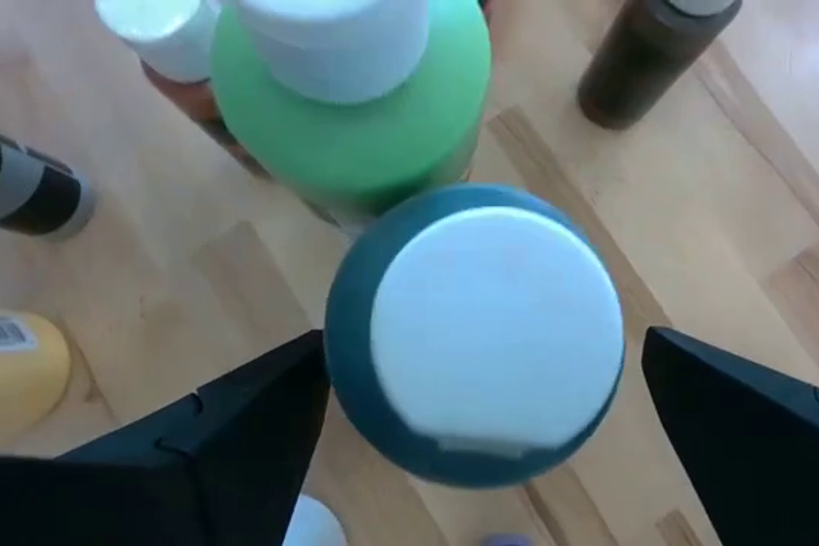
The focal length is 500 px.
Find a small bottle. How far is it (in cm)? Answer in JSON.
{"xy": [34, 199], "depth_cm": 18.4}
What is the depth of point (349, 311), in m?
0.069
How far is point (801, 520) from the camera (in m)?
0.067
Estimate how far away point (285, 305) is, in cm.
21.2
